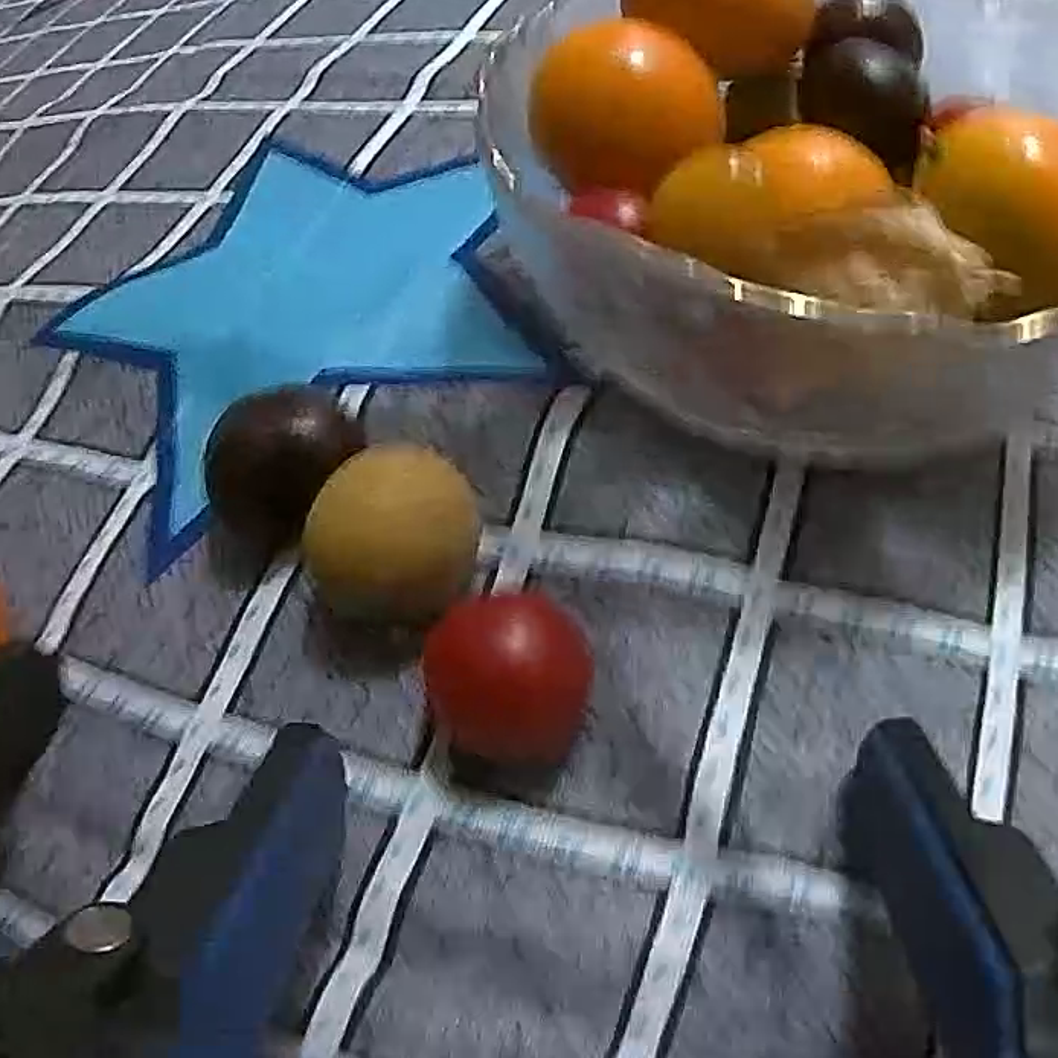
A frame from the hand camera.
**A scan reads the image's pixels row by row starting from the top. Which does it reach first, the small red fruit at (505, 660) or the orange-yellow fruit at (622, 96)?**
the orange-yellow fruit

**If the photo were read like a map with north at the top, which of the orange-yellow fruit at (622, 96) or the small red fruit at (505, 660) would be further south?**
the small red fruit

